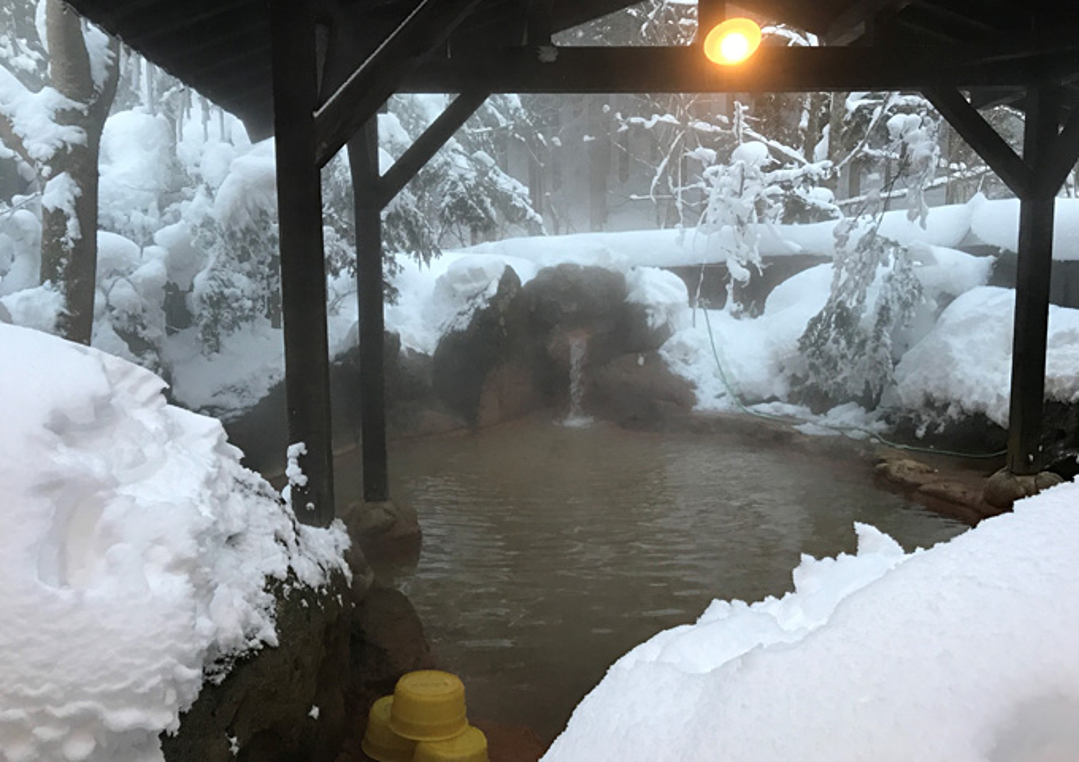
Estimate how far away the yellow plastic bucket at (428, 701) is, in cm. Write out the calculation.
Endpoints: (390, 708), (466, 708)
Physical span ≈ 24.6 cm
Span in pixels = 466 − 390 = 76 px
Focal length ≈ 850 px
Depth = focal length × physical span ÷ span in pixels = 850 × 24.6 ÷ 76 = 275.1 cm
